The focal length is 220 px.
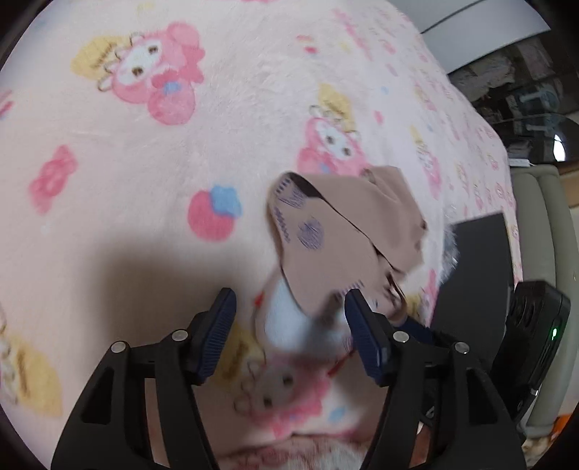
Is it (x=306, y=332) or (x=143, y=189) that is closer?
(x=143, y=189)

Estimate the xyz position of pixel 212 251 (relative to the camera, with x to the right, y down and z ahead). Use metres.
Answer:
(-0.036, 0.007, 0.103)

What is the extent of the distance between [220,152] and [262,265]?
0.211ft

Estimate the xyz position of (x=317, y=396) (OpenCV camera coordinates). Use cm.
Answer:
(2.0, 10.8, 12.2)

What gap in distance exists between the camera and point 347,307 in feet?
0.368

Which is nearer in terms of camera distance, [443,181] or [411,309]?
[411,309]

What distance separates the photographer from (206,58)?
10.2 centimetres

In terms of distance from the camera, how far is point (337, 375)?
5.21 inches

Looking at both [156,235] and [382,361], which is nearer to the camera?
[382,361]

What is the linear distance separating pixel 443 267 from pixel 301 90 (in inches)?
10.73

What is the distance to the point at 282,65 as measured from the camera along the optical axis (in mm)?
133

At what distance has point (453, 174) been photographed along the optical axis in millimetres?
320

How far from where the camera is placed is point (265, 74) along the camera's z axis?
12.6 centimetres

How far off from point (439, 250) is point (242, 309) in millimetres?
257

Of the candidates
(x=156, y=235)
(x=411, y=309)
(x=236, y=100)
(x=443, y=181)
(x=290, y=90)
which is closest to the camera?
(x=156, y=235)

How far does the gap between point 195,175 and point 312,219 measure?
0.070 meters

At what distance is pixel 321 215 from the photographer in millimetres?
134

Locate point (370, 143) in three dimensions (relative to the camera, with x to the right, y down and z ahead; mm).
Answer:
(76, -85, 181)

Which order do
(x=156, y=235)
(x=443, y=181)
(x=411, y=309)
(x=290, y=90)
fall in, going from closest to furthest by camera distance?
(x=156, y=235)
(x=290, y=90)
(x=411, y=309)
(x=443, y=181)

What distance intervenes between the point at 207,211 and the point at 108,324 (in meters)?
0.075

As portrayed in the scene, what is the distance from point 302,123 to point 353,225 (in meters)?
0.079

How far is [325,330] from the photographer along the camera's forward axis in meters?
0.129

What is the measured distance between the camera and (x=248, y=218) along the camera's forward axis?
4.52 inches
